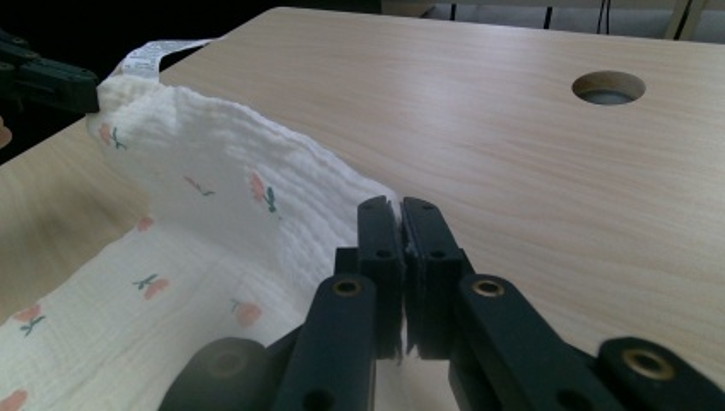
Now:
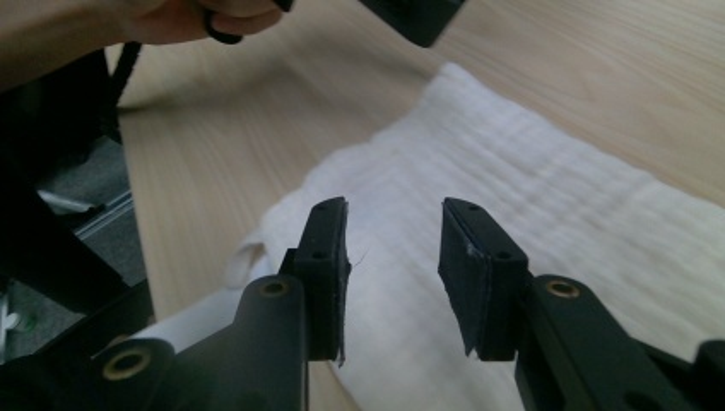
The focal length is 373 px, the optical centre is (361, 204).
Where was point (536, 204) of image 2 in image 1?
[151, 317]
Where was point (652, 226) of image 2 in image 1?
[208, 316]
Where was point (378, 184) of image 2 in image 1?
[57, 328]
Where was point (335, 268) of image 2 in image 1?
on the gripper
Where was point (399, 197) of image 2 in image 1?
[67, 335]
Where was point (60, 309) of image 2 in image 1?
out of view
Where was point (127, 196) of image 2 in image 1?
out of view
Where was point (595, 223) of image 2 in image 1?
[179, 322]
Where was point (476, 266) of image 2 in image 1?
on the gripper
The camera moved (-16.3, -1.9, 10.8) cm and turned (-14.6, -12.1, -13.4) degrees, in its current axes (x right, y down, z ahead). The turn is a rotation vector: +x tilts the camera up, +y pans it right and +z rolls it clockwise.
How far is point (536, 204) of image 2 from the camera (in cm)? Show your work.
Same point in image 1: (151, 317)
Lens distortion: small
Corrected for the turn = (151, 317) rotated by (14.6, 12.1, 13.4) degrees = (241, 177)
Shift in x = 241 − 536 = -295 px
Pixels from centre = 241 − 361 = -120 px
Depth = (focal length × move right − pixels from centre × move ahead) / shift = (373 × (-16.3) − (-120) × 10.8) / (-295) = (-6079.9 − (-1296)) / (-295) = -4783.9 / (-295) = 16.2 cm
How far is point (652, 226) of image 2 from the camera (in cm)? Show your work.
Same point in image 1: (208, 316)
Lens distortion: small
Corrected for the turn = (208, 316) rotated by (14.6, 12.1, 13.4) degrees = (288, 189)
Shift in x = 288 − 652 = -364 px
Pixels from centre = 288 − 361 = -73 px
Depth = (focal length × move right − pixels from centre × move ahead) / shift = (373 × (-16.3) − (-73) × 10.8) / (-364) = (-6079.9 − (-788.4)) / (-364) = -5291.5 / (-364) = 14.5 cm
